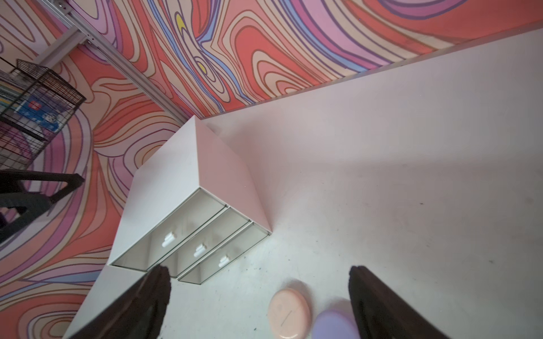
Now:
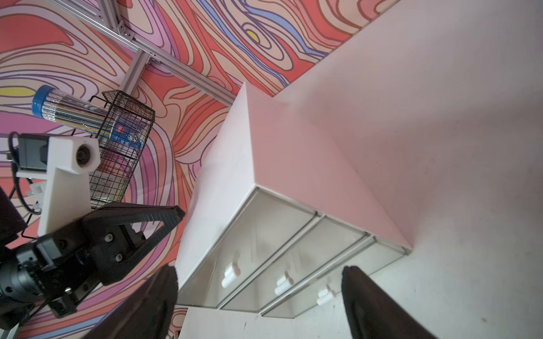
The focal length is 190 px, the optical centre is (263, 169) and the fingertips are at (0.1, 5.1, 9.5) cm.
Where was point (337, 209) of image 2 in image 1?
[236, 206]
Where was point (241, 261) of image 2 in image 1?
[177, 232]
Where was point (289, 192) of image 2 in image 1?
[217, 193]
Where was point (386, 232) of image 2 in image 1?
[260, 221]
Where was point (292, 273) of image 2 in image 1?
[206, 243]
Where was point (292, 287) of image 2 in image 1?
[205, 254]
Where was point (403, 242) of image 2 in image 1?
[268, 227]
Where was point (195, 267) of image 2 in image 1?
[145, 234]
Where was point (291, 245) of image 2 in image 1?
[208, 224]
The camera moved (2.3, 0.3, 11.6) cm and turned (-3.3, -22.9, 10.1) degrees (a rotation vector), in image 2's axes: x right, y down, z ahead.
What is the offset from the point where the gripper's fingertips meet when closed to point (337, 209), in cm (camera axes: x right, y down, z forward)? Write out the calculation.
Match in image 1: (236, 206)
Lens distortion: small
Corrected for the turn = (236, 206) rotated by (3.3, 22.9, -10.1) degrees = (319, 193)
Disparity in x = 319 − 337 = -18 px
Pixels from centre = 319 − 263 = 56 px
Depth = (focal length × move right − pixels from centre × move ahead) ÷ disparity = (190 × 2.3 − 56 × 11.6) ÷ (-18) = (437 − 649.6) ÷ (-18) = -212.6 ÷ (-18) = 11.8 cm
Right of the camera = (x − centre x) × depth ÷ focal length = (337 − 263) × 11.8 ÷ 190 = 4.6 cm
Down from the camera = (y − centre y) × depth ÷ focal length = (209 − 169) × 11.8 ÷ 190 = 2.5 cm
From the fingertips = (right, down, depth) − fingertips = (4.6, 2.5, 11.8) − (0.1, 5.1, 9.5) = (4.5, -2.6, 2.3) cm
Between the fingers? no
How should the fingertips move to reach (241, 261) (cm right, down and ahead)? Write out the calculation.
Match in image 1: (177, 232)
Lens distortion: small
Corrected for the turn = (177, 232) rotated by (3.3, 22.9, -10.1) degrees = (269, 222)
Disparity in y = 222 − 261 = -39 px
Pixels from centre = 222 − 169 = 53 px
Depth = (focal length × move down − pixels from centre × move ahead) ÷ disparity = (190 × 0.3 − 53 × 11.6) ÷ (-39) = (57 − 614.8) ÷ (-39) = -557.8 ÷ (-39) = 14.3 cm
Right of the camera ≈ -1.6 cm
Down from the camera ≈ 6.5 cm
From the fingertips = (right, down, depth) − fingertips = (-1.6, 6.5, 14.3) − (0.1, 5.1, 9.5) = (-1.7, 1.4, 4.8) cm
Between the fingers? no
